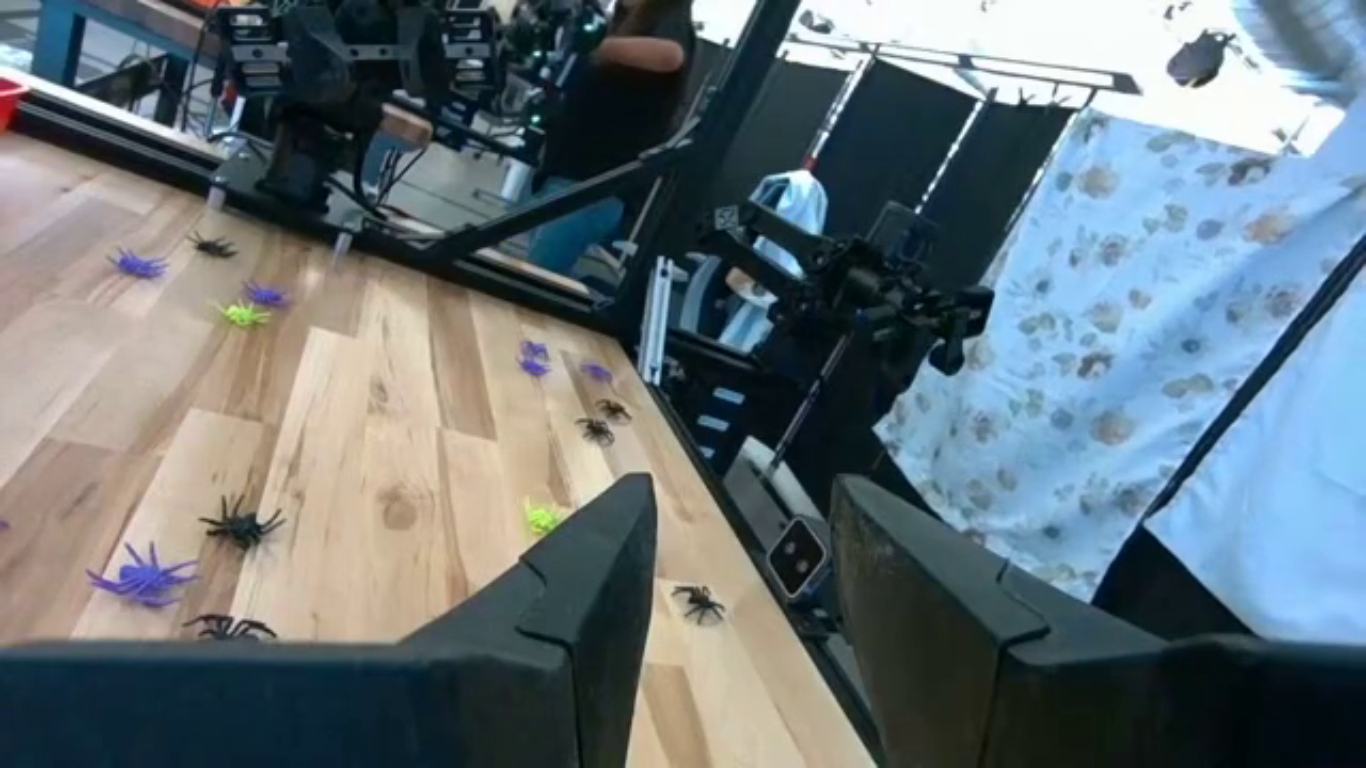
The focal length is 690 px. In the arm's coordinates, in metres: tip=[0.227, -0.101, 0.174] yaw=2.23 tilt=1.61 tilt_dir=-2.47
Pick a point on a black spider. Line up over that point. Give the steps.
Black spider: at (235, 525)
Going straight down, the gripper lands: below the image
Gap right in the image ≈ -0.151 m
Gap up in the image ≈ 0.181 m
Image right, in the arm's axes = (cos(yaw), sin(yaw)) = (cos(2.23), sin(2.23)) = (-0.612, 0.790)
Image up, in the arm's axes = (-sin(yaw), cos(yaw)) = (-0.790, -0.612)
Move = gap right × image right + gap up × image up = -0.151 × (-0.612, 0.790) + 0.181 × (-0.790, -0.612) = (-0.051, -0.230) m
New position = tip + move = (0.227, -0.101) + (-0.051, -0.230) = (0.176, -0.331) m
Distance to move = √((-0.051)² + (-0.230)²) = 0.236 m
Lined up before moving (within 0.02 m)? 0.236 ≥ 0.02, so no
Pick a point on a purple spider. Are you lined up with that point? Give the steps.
Purple spider: at (144, 583)
Going straight down, the gripper lands: below the image
Gap right in the image ≈ -0.156 m
Gap up in the image ≈ 0.133 m
Image right, in the arm's axes = (cos(yaw), sin(yaw)) = (cos(2.23), sin(2.23)) = (-0.612, 0.790)
Image up, in the arm's axes = (-sin(yaw), cos(yaw)) = (-0.790, -0.612)
Move = gap right × image right + gap up × image up = -0.156 × (-0.612, 0.790) + 0.133 × (-0.790, -0.612) = (-0.010, -0.205) m
New position = tip + move = (0.227, -0.101) + (-0.010, -0.205) = (0.217, -0.306) m
Distance to move = √((-0.010)² + (-0.205)²) = 0.205 m
Lined up (within 0.02 m)? 0.205 ≥ 0.02, so no
